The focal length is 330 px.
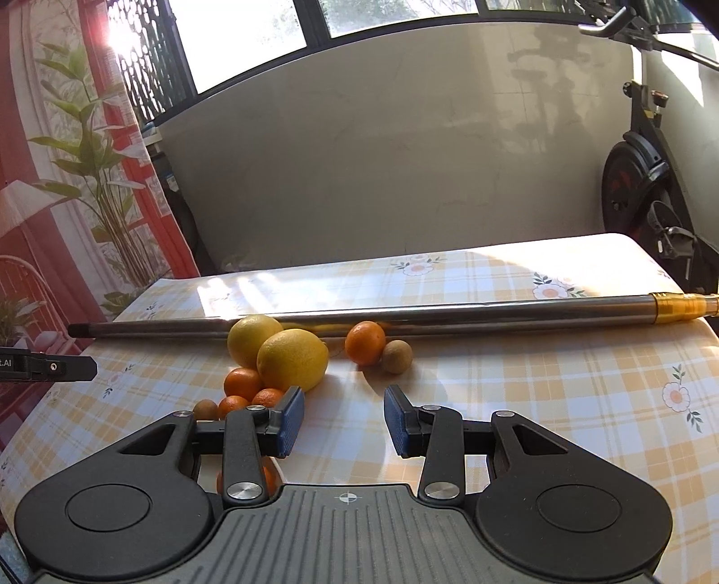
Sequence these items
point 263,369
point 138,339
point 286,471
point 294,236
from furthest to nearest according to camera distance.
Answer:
point 294,236 > point 138,339 > point 263,369 > point 286,471

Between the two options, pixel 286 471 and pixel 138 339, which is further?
pixel 138 339

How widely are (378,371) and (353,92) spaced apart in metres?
1.304

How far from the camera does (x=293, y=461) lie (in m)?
0.244

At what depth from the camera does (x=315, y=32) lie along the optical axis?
3.740 feet

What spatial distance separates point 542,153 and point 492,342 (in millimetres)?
1249

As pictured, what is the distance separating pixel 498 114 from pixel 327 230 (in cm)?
95.1

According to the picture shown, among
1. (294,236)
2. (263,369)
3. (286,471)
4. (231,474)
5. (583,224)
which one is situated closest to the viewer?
(231,474)

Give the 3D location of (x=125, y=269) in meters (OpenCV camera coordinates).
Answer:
(-0.680, -0.138, 0.891)

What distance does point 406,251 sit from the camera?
1.537 m

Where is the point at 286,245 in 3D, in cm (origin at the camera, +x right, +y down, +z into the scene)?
(-29.0, -35.3, 170.5)

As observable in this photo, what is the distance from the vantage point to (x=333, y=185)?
1452 millimetres

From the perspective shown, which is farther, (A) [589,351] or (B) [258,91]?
(B) [258,91]

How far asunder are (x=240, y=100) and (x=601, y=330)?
164.1cm

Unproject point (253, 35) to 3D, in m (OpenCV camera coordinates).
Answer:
(-0.449, -1.392, 1.209)

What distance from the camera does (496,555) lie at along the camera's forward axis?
1.57 inches

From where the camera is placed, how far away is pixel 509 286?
36.2 centimetres

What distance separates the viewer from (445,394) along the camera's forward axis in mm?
259

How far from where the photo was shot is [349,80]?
1151 mm

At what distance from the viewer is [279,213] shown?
5.281 ft

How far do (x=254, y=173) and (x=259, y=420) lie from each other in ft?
5.386

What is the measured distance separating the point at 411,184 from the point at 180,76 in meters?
1.445

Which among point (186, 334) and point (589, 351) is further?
point (186, 334)
